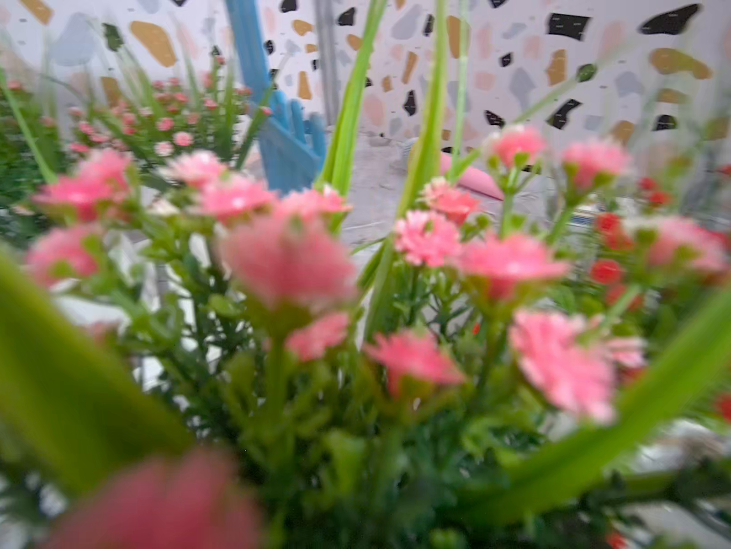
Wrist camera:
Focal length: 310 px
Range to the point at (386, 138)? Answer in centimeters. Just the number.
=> 62.8
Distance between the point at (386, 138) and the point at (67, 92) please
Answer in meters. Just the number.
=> 0.490
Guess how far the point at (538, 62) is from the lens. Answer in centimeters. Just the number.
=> 48.2
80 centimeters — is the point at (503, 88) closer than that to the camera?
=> Yes.
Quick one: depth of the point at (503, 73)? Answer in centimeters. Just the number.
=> 51.2
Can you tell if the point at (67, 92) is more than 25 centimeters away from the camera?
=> Yes.
